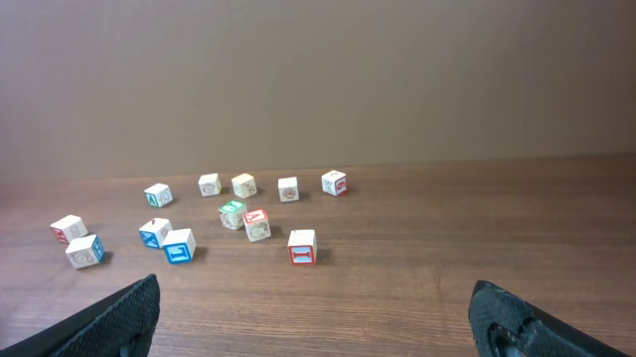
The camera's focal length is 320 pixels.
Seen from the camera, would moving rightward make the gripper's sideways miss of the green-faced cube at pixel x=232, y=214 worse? yes
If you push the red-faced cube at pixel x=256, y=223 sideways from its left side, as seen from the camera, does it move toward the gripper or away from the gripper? toward the gripper
